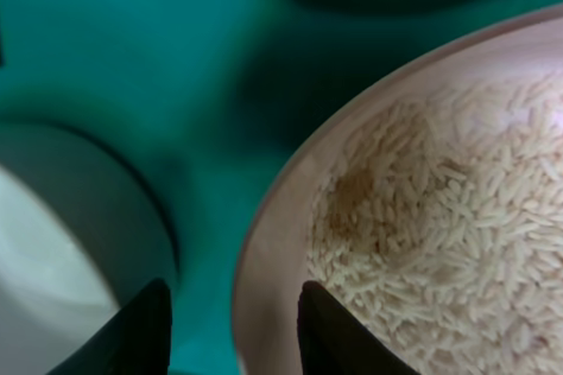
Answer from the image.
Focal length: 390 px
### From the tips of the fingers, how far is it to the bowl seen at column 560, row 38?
8.9 cm, roughly.

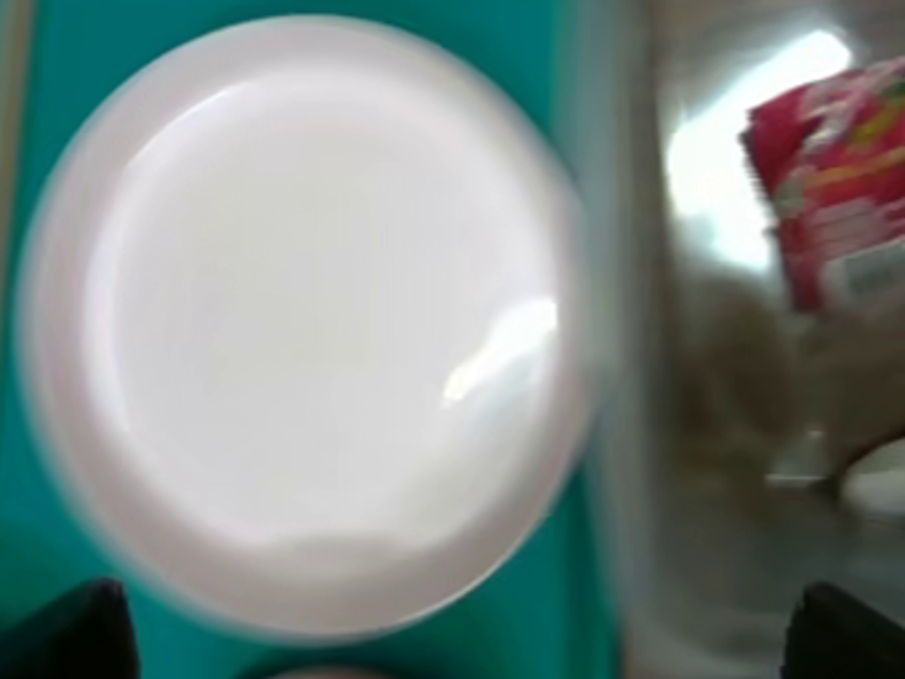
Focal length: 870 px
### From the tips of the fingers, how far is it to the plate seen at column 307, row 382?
18.3 cm, roughly.

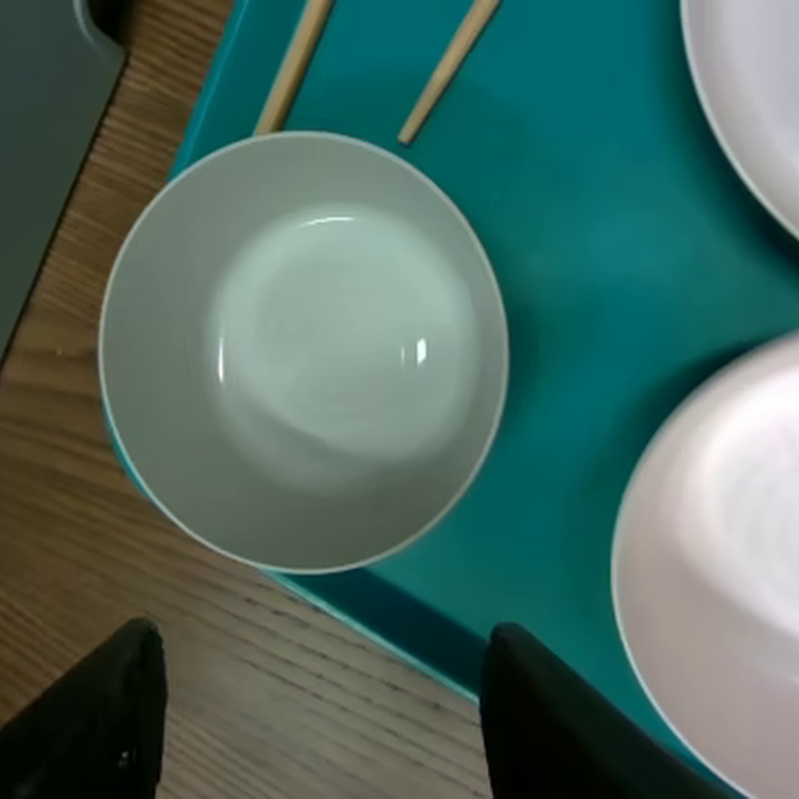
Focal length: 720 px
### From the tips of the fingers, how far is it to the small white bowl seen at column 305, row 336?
15.4 cm, roughly.

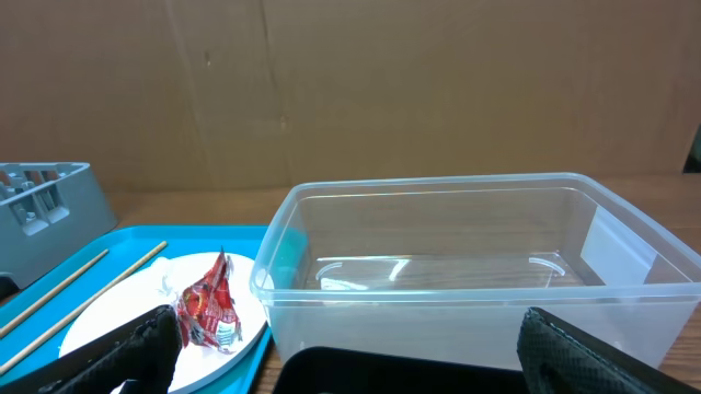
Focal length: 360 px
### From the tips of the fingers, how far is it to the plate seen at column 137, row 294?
36.7 cm, roughly.

